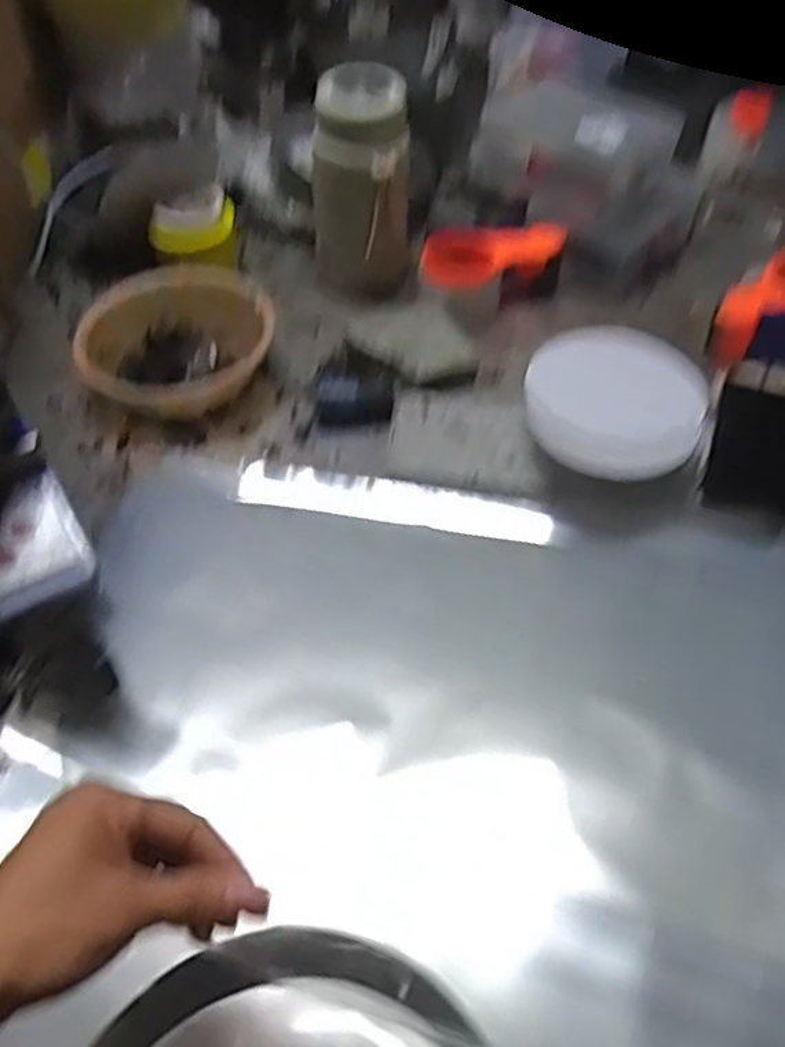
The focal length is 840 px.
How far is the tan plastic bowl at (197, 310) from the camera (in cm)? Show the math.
Edges: (71, 343), (272, 342)
Physical size ≈ 19.5 cm
Size in the image = √((272 − 71)² + (343 − 342)²) = 201 px
Distance = focal length × physical size / size in the image = 840 × 19.5 / 201 = 81.5 cm
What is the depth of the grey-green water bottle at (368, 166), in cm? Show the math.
Edges: (359, 61), (362, 297)
Physical size ≈ 24.2 cm
Size in the image = √((362 − 359)² + (297 − 61)²) = 236 px
Distance = focal length × physical size / size in the image = 840 × 24.2 / 236 = 86.1 cm
